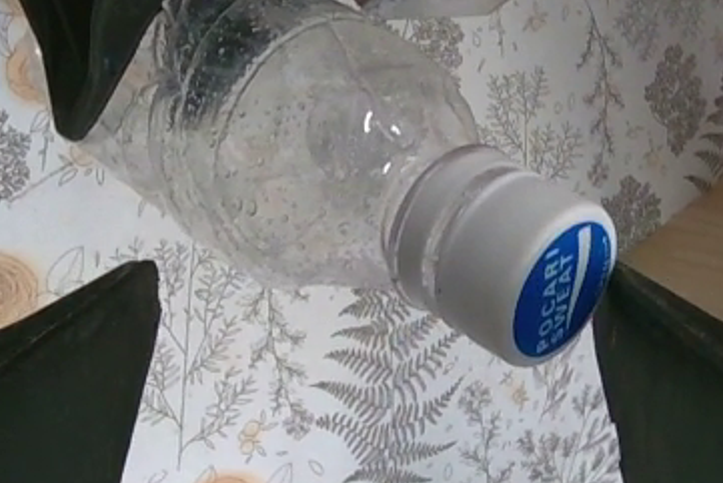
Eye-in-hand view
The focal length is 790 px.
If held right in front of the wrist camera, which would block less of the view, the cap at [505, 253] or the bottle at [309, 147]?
the cap
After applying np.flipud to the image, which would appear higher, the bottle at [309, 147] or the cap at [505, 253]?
the cap
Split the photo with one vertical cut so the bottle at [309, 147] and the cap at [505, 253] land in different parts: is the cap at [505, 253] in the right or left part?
right
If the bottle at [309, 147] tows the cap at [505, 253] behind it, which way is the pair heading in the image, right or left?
left
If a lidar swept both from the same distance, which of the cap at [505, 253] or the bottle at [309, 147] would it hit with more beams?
the bottle
